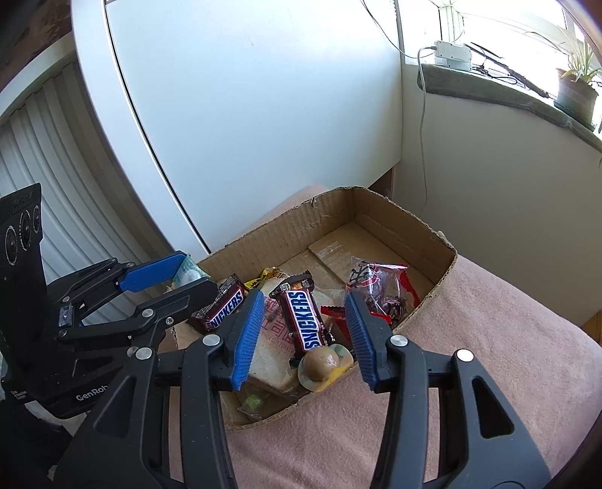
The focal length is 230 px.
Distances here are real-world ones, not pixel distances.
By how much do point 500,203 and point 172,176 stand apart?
73.1 centimetres

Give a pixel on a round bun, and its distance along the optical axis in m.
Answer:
(320, 366), 0.138 m

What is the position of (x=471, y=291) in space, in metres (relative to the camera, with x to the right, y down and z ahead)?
(0.197, 0.063, 0.212)

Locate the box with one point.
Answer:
(444,271)

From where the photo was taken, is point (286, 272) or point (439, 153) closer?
point (286, 272)

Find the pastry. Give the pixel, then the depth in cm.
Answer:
[188, 272], 15.1 cm

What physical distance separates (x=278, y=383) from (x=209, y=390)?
4.80 inches

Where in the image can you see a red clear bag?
(380, 289)

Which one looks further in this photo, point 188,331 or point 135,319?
point 188,331

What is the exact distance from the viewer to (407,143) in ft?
1.975

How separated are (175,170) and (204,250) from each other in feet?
0.415

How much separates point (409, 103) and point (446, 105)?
0.113 m

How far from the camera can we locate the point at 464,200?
544mm

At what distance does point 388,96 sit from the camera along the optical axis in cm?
48.1

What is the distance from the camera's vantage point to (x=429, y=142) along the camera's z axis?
1.781 feet

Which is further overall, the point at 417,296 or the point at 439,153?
the point at 439,153

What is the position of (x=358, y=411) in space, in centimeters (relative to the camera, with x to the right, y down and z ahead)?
(5.0, 15.4, 15.8)

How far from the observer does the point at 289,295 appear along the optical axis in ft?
0.617

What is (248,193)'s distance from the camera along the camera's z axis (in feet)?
1.117

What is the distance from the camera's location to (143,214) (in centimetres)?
34.3

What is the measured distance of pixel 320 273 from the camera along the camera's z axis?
10.68 inches
